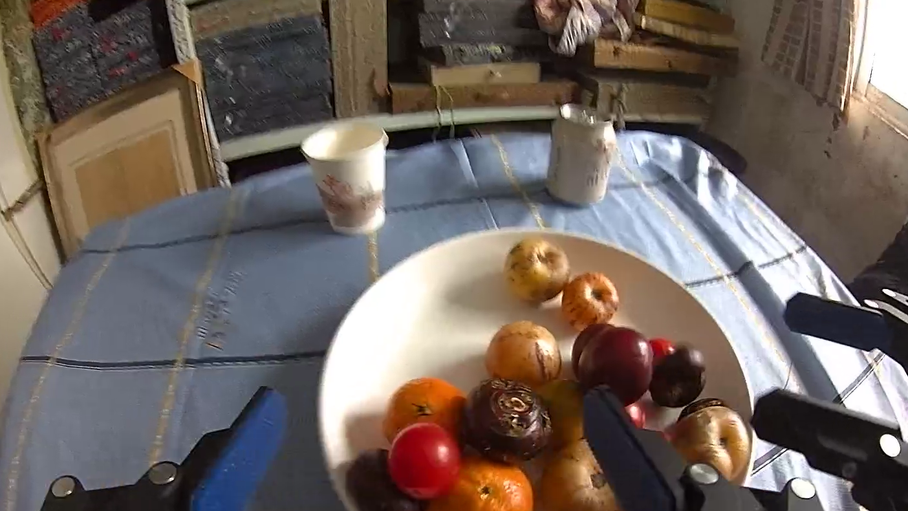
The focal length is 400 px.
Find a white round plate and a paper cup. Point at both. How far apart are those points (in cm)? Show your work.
White round plate: pixel (429, 317), depth ≈ 26.4 cm
Paper cup: pixel (354, 174), depth ≈ 31.3 cm
Difference in the image plane ≈ 12.8 cm
Depth difference = 31.3 - 26.4 = 4.9 cm
Straight-line distance = √(difference in the image plane² + depth difference²) = √(12.8² + 4.9²) = 13.7 cm
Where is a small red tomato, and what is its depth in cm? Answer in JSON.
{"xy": [425, 452], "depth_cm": 14.7}
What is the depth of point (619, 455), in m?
0.09
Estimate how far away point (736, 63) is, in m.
1.03
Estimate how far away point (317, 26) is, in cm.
92.0
